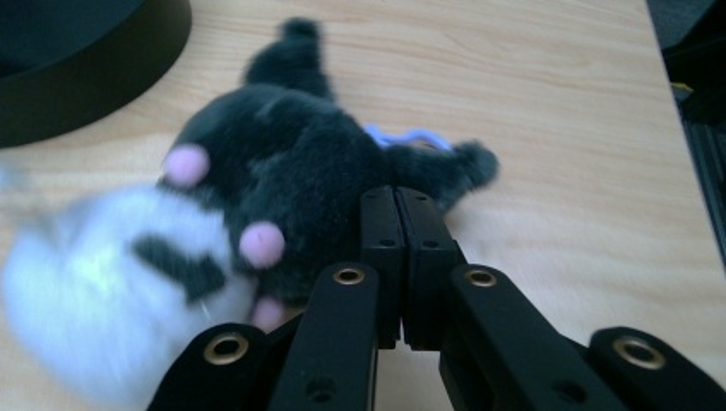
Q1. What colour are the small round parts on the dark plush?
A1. Light pink

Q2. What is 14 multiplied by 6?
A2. 14 multiplied by 6 is 84.

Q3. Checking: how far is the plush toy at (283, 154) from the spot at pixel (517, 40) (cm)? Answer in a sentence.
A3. The distance from the plush toy at (283, 154) to the spot at pixel (517, 40) is 15.9 cm.

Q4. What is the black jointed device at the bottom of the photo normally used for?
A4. It is a gripper, used for grasping and holding objects.

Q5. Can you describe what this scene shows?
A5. A black gripper with its fingers closed together reaches over a light wood-grain surface. Beside it are a fluffy white plush shape and a dark plush shape with pink round parts. A dark, round-edged object sits in the upper left corner.

